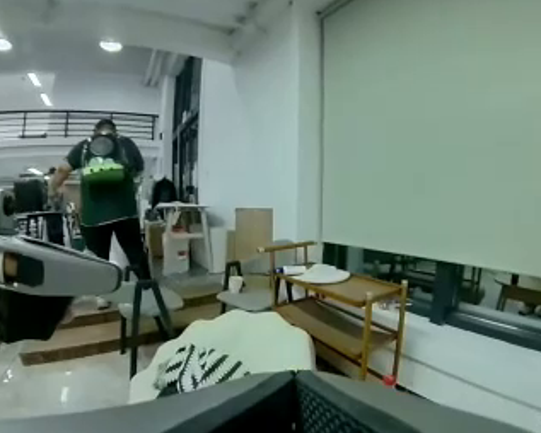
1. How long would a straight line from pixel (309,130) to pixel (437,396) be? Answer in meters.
1.739 m.
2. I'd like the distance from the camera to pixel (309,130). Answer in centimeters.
175.1 cm.
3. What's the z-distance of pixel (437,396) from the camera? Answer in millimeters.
857 mm.
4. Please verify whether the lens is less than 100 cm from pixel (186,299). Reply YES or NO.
NO.
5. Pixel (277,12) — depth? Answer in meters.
1.909 m.
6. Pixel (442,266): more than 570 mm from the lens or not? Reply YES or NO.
YES.
